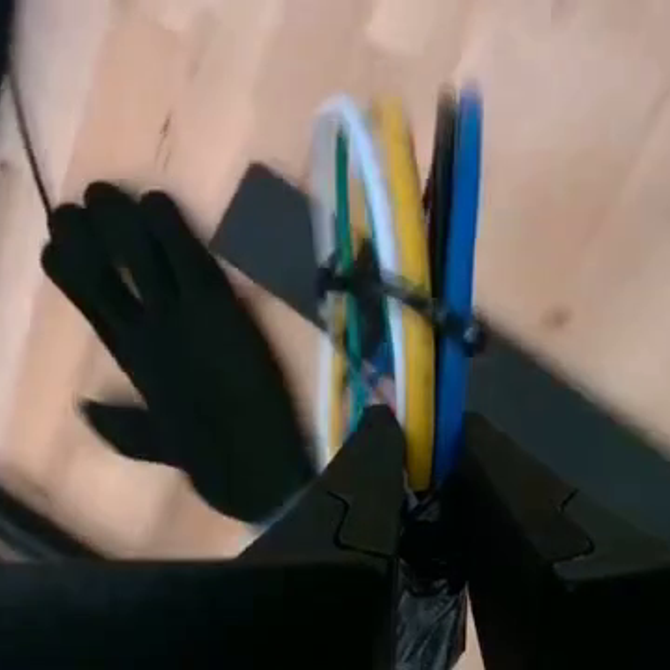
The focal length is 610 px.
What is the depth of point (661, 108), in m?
0.256
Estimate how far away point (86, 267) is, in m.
0.328
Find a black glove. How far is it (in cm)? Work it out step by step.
Position in the image: (131, 263)
Opposite edges: (107, 184), (245, 520)
Size in the image = sqrt((245 - 107)^2 + (520 - 184)^2) = 363 px
Actual size ≈ 19.6 cm
Depth = focal length * actual size / size in the image = 610 * 19.6 / 363 = 32.9 cm
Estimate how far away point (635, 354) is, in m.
0.278
